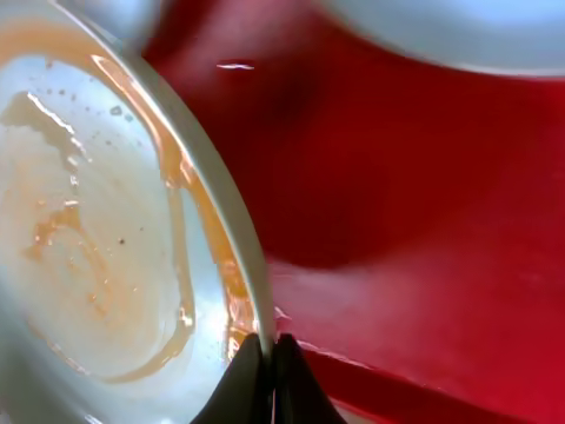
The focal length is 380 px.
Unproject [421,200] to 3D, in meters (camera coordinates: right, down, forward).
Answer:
(0.050, -0.004, 0.139)

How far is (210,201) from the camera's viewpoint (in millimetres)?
102

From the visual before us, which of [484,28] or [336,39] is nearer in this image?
[484,28]

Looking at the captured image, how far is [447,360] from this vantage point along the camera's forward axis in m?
0.15

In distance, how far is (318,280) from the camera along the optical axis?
0.18m

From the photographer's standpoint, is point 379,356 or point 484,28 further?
point 379,356

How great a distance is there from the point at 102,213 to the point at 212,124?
0.256ft

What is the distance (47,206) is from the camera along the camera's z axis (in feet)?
0.41

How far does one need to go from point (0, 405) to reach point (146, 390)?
0.07 metres

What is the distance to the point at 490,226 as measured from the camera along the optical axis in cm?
13.0

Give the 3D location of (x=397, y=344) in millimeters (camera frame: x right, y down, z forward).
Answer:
(49, 57, 165)

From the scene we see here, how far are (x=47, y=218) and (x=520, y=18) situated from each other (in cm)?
15.8

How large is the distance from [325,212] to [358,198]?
0.65 inches

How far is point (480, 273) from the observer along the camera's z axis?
136 millimetres

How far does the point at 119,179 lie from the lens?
112mm

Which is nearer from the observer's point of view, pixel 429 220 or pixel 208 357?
pixel 208 357

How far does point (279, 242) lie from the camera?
18.0 centimetres

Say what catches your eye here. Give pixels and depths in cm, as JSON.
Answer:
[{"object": "smeared plate", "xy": [73, 224], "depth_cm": 12.3}]
